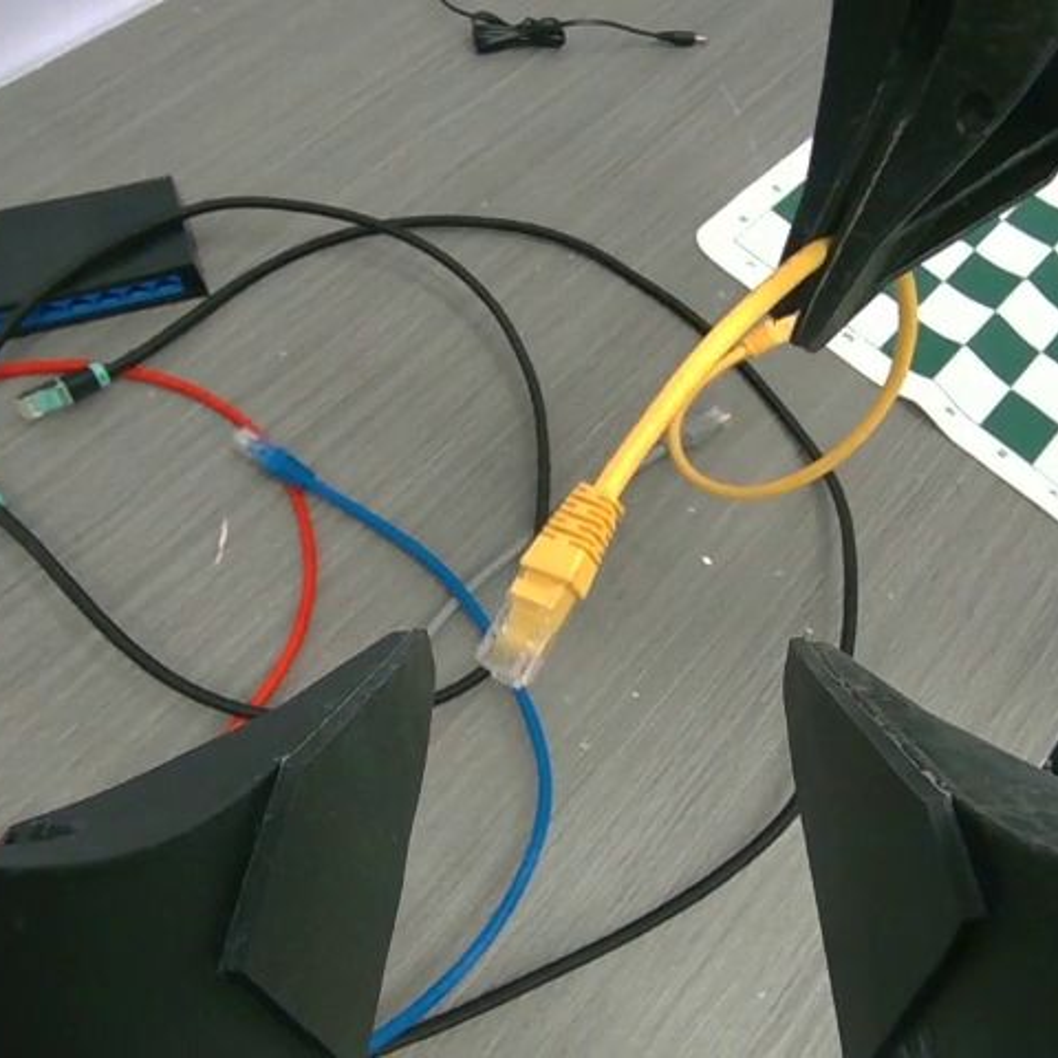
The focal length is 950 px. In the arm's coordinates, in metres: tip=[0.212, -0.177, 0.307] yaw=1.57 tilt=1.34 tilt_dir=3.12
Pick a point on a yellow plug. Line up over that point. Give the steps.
Yellow plug: pixel (560, 563)
Spot straight below the gripper: (543, 877)
Error right in the image: about -0.005 m
Error up in the image: about 0.030 m
Image right, in the arm's axes = (cos(yaw), sin(yaw)) = (cos(1.57), sin(1.57)) = (0.001, 1.000)
Image up, in the arm's axes = (-sin(yaw), cos(yaw)) = (-1.000, 0.001)
Move = error right * image right + error up * image up = -0.005 * (0.001, 1.000) + 0.030 * (-1.000, 0.001) = (-0.030, -0.005) m
Goal = tip + move = (0.212, -0.177) + (-0.030, -0.005) = (0.182, -0.182) m
Distance to move = sqrt((-0.030)^2 + (-0.005)^2) = 0.030 m
Already lined up (within 0.02 m)? 0.030 >= 0.02, so no
